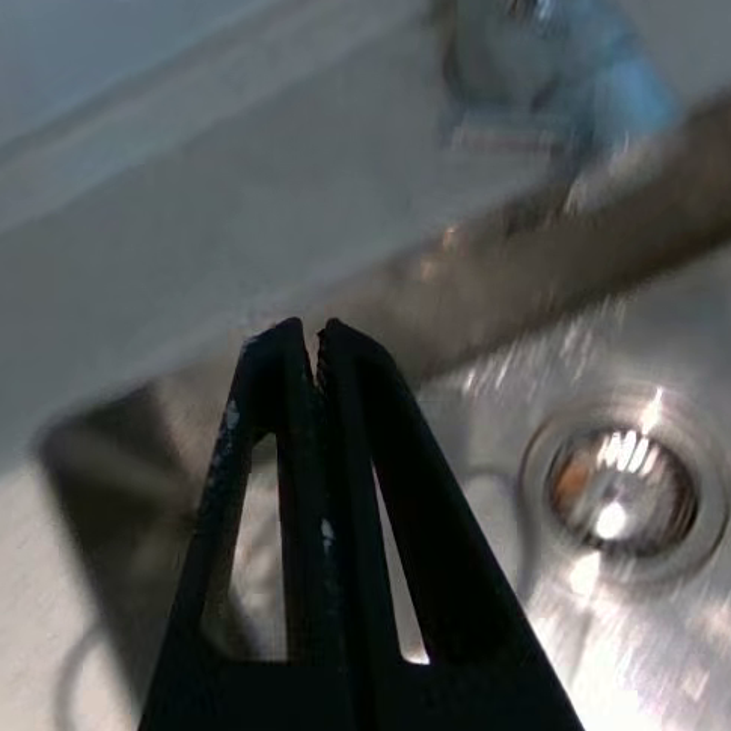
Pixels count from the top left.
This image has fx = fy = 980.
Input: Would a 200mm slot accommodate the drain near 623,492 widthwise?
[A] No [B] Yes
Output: [B]
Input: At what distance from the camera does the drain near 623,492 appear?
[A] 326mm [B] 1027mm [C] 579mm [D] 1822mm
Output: [C]
